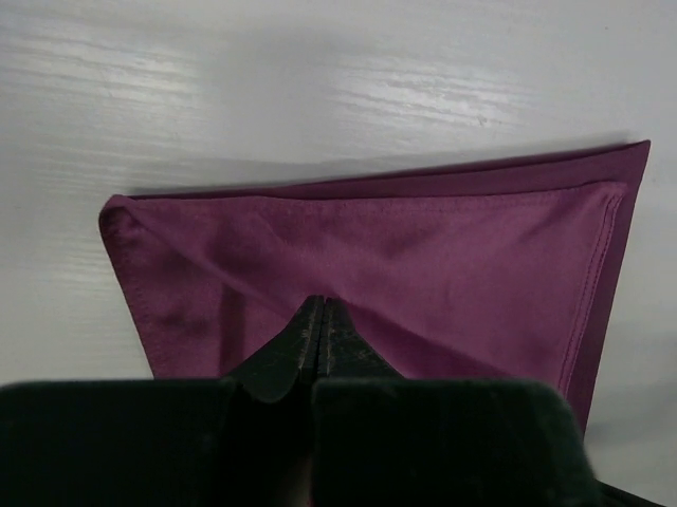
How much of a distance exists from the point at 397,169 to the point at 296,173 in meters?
0.04

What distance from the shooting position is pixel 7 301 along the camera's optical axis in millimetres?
171

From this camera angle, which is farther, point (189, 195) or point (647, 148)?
point (647, 148)

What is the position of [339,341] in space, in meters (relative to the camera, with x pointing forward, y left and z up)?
(0.098, 0.001, -0.020)

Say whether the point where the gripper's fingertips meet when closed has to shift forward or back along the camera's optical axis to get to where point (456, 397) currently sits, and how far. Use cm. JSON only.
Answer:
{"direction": "back", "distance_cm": 11.7}

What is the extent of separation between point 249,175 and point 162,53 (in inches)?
2.12

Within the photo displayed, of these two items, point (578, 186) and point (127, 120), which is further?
point (578, 186)

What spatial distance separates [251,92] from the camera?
16.1cm

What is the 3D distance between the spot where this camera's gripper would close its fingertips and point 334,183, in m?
0.06

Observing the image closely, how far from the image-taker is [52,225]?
164mm

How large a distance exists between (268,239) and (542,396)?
0.16 meters

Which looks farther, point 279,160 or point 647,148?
point 647,148

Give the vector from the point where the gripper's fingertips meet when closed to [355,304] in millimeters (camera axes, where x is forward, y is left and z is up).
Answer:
(56, -13, -6)

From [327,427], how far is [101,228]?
0.17 metres

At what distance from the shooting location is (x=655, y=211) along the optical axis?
226mm

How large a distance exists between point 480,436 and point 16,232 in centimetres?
19.2

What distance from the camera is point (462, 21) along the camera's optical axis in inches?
6.61

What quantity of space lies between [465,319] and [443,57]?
13.0cm

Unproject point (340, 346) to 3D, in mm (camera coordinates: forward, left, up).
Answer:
(94, 0, -20)

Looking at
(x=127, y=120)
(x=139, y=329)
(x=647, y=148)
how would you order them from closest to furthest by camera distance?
(x=127, y=120) → (x=139, y=329) → (x=647, y=148)

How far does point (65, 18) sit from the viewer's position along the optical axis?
140 mm

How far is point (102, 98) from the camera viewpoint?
151 millimetres

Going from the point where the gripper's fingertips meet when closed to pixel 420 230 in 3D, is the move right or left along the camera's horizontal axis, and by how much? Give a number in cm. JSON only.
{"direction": "right", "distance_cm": 4.4}

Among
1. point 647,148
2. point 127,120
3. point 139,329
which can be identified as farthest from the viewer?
point 647,148

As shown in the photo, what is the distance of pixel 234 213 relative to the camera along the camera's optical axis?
0.18 metres

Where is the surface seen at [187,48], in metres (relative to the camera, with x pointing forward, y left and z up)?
(0.151, 0.057, 0.078)

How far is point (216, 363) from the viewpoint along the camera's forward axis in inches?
7.86
